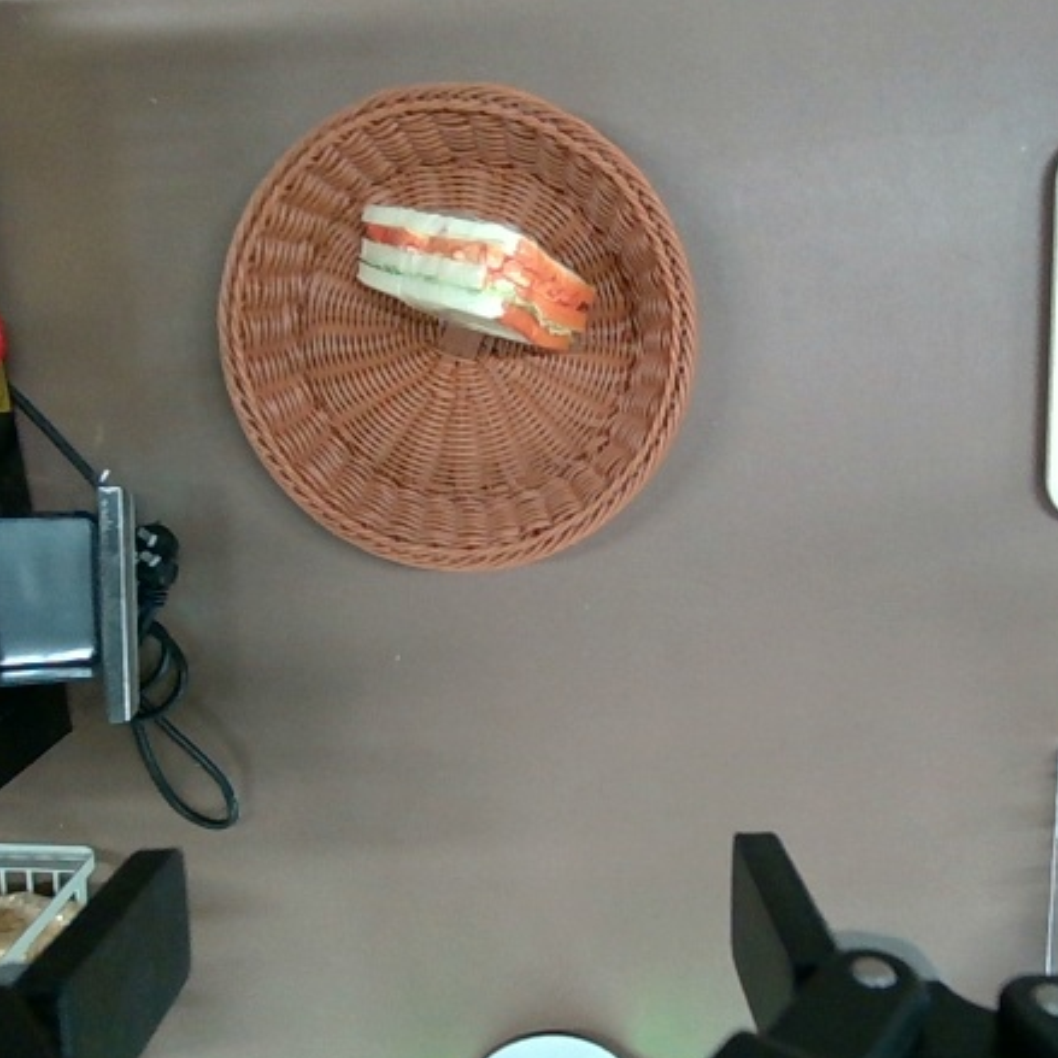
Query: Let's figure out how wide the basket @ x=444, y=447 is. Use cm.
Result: Approx. 29.1 cm
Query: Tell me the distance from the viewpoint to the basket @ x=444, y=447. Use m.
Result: Approx. 0.629 m
